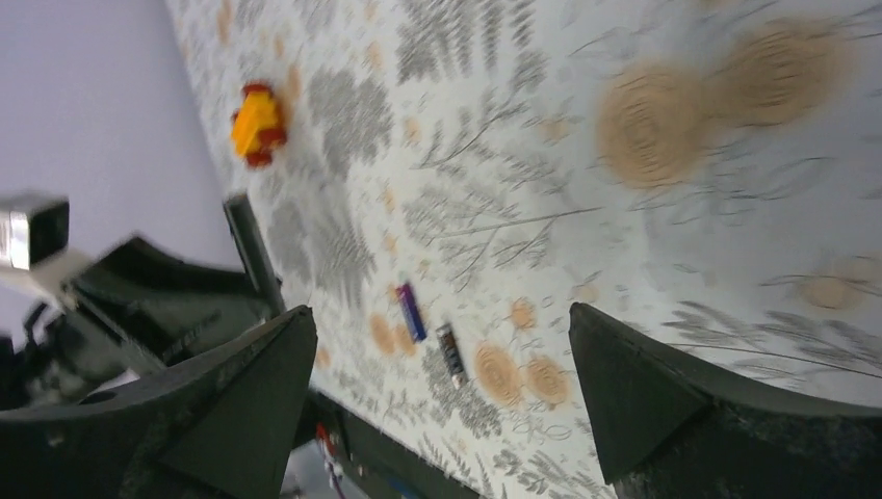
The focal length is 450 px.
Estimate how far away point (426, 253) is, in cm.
30.6
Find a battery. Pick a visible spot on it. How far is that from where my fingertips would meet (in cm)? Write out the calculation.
Where the fingertips would meet: pixel (442, 310), depth ≈ 14.9 cm
Battery: pixel (445, 332), depth ≈ 31.4 cm
Ahead = object depth - fingertip depth = 31.4 - 14.9 = 16.5 cm
Right of the fingertips ≈ 0.1 cm
Down from the fingertips ≈ 3.6 cm
Distance = sqrt(ahead^2 + right^2 + down^2) = sqrt(16.5^2 + 0.1^2 + 3.6^2) = 16.9 cm
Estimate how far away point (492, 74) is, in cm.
21.8
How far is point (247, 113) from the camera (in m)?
0.437
